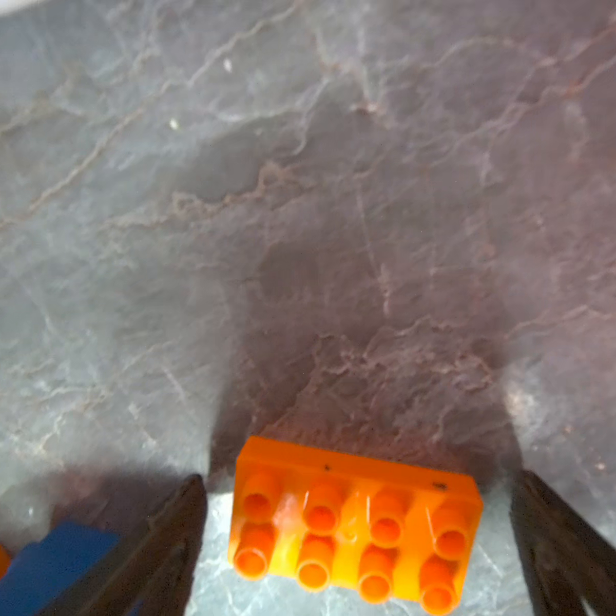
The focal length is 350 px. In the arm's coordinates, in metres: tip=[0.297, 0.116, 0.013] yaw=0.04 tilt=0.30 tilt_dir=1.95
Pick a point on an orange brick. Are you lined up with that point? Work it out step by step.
Orange brick: pixel (365, 524)
Spot straight below the gripper: (350, 496)
Error right in the picture ≈ 0.005 m
Error up in the picture ≈ -0.004 m
Picture right, in the arm's axes = (cos(yaw), sin(yaw)) = (cos(0.04), sin(0.04)) = (0.999, 0.040)
Picture up, in the arm's axes = (-sin(yaw), cos(yaw)) = (-0.040, 0.999)
Move = error right × picture right + error up × picture up = 0.005 × (0.999, 0.040) + (-0.004) × (-0.040, 0.999) = (0.005, -0.004) m
Goal = tip + move = (0.297, 0.116) + (0.005, -0.004) = (0.302, 0.112) m
Distance to move = √(0.005² + (-0.004)²) = 0.006 m
Lined up (within 0.02 m)? 0.006 < 0.02, so yes
